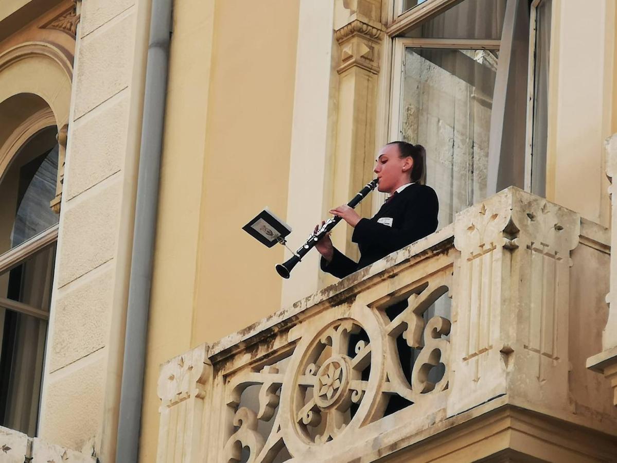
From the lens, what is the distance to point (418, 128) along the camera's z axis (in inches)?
701

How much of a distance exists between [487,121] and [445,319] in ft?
13.0

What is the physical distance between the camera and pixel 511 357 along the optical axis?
12641mm

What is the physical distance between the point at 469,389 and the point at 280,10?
639 centimetres

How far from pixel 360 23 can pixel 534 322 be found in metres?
5.38

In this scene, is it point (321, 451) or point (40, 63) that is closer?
point (321, 451)

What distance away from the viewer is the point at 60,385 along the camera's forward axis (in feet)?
64.0

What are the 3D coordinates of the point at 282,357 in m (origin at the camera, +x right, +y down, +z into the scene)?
(-0.11, 0.55, 15.50)

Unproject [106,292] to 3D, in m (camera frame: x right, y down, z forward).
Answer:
(-1.09, 0.33, 19.30)

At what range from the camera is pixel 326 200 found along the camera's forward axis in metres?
17.4

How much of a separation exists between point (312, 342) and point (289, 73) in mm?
3817

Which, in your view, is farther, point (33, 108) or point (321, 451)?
point (33, 108)

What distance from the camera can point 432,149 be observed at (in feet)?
57.9

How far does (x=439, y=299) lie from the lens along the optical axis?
16562 mm

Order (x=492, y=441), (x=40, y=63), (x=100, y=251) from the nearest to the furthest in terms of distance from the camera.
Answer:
(x=492, y=441)
(x=100, y=251)
(x=40, y=63)

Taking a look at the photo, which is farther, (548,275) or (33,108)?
(33,108)

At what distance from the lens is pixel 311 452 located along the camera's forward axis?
569 inches

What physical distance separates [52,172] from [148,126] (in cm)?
614

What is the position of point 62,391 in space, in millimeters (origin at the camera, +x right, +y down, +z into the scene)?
(-1342, 872, 19453)

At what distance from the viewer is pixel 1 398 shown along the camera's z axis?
23.8m

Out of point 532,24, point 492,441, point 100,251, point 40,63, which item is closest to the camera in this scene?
point 492,441

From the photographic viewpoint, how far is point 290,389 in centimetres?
1497

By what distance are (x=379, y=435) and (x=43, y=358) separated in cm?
1050
